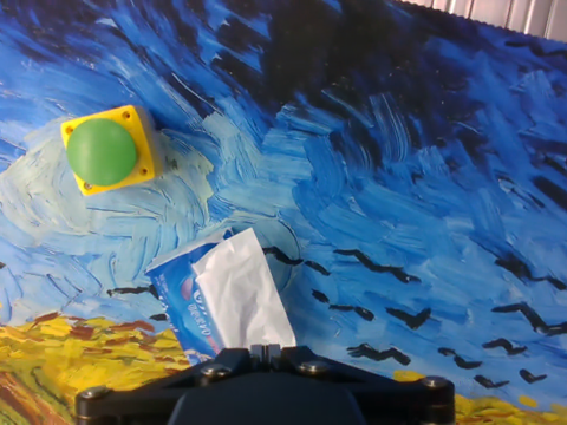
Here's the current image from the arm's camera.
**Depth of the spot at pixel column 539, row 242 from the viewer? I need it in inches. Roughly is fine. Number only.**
22

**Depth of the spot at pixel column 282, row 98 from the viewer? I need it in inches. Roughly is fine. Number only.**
21

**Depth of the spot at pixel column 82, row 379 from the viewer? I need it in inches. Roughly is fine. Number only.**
23

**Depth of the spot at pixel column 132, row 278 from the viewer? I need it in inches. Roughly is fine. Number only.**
22

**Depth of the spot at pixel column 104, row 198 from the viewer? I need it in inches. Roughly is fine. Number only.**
22

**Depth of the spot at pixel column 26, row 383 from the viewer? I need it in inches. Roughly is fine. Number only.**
23

